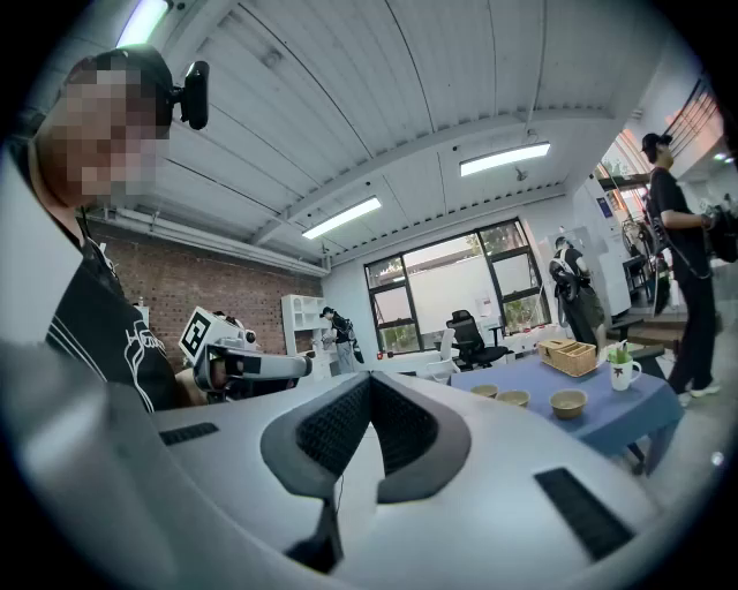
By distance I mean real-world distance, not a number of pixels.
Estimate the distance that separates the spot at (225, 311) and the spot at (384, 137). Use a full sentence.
The Euclidean distance from the spot at (225, 311) to the spot at (384, 137) measures 3.15 m.
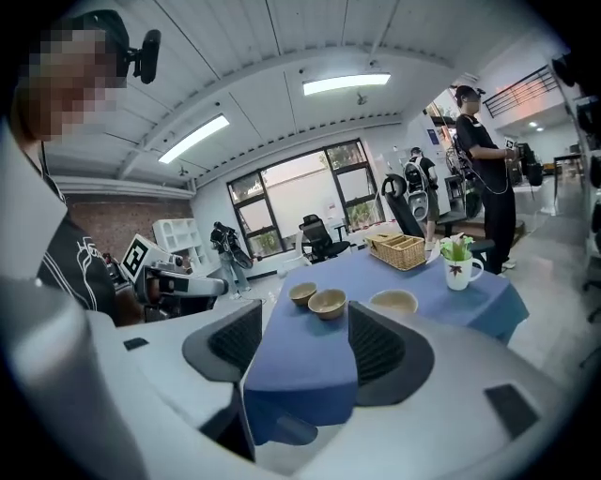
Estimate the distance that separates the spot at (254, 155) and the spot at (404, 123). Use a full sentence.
The Euclidean distance from the spot at (254, 155) to the spot at (404, 123) measures 3.83 m.
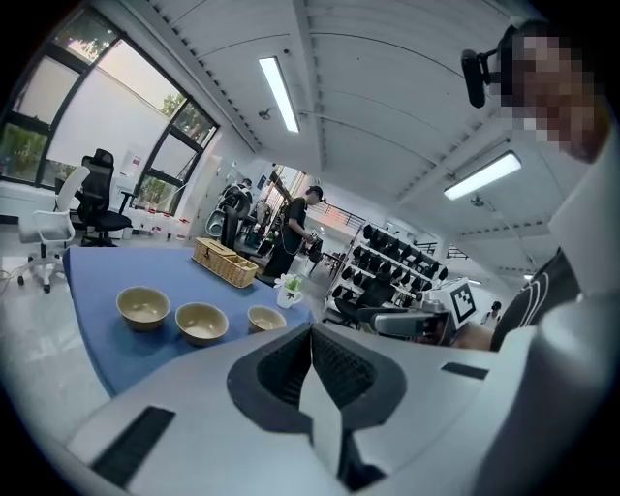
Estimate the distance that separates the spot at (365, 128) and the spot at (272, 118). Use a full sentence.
The Euclidean distance from the spot at (365, 128) to the spot at (272, 118) measures 1.77 m.
